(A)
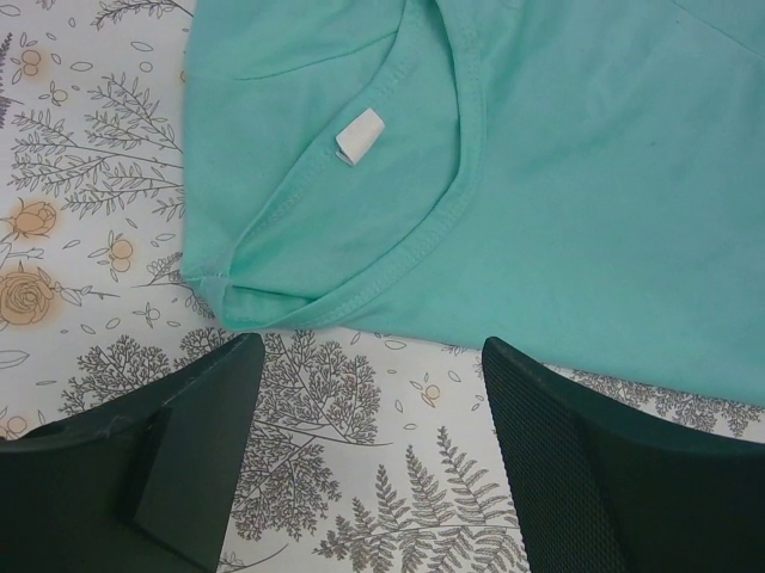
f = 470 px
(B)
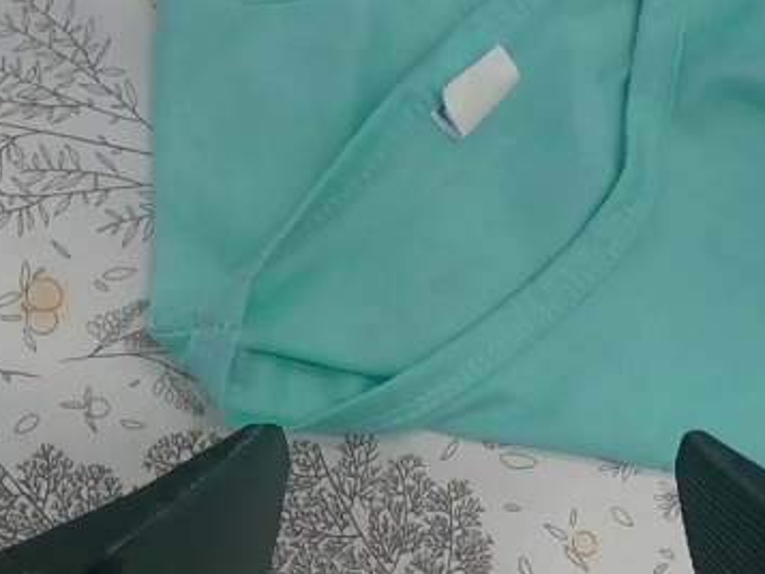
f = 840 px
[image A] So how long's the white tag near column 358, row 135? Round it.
The maximum extent of the white tag near column 358, row 135 is roughly 3 centimetres.
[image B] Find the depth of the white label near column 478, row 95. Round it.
The distance between the lens and the white label near column 478, row 95 is 26 centimetres.
